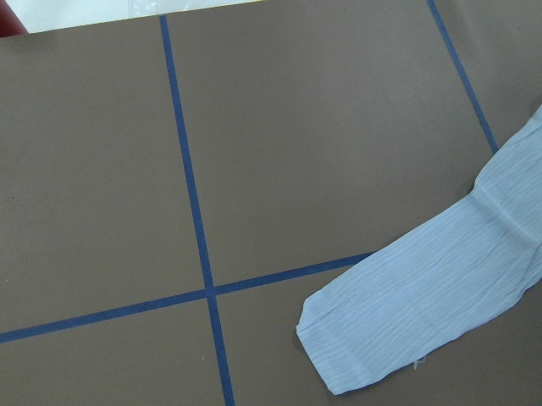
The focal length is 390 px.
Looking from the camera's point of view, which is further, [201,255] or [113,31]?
[113,31]

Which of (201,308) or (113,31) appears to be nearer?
(201,308)

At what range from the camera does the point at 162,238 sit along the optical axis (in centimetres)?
46.8

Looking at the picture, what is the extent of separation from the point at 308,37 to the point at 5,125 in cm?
42.3

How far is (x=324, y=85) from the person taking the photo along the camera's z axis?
54.5 centimetres

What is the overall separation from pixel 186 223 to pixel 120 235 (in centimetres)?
7.8

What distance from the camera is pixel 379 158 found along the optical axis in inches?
20.27

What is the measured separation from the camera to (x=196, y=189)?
1.605 ft

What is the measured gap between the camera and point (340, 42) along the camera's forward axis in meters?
0.568

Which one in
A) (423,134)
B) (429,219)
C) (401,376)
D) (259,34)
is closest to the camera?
(401,376)

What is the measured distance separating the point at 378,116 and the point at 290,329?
0.993 ft

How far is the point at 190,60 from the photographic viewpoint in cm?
54.5

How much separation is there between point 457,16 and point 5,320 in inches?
28.59

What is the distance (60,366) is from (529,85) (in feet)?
2.305

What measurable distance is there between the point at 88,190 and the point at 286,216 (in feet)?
0.801

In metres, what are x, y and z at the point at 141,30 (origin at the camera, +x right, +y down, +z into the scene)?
(-0.183, -0.248, 0.556)

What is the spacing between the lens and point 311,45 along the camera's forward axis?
56.4 centimetres

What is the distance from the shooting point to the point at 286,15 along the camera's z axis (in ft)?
1.894

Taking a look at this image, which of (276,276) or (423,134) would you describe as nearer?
(276,276)

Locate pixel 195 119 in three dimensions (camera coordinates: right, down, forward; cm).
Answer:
(-10.0, -11.3, 51.8)

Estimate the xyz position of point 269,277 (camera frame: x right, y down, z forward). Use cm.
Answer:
(-0.2, 8.4, 46.1)

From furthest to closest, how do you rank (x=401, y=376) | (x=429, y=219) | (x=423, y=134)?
1. (x=423, y=134)
2. (x=429, y=219)
3. (x=401, y=376)

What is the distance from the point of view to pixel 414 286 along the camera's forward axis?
0.464m
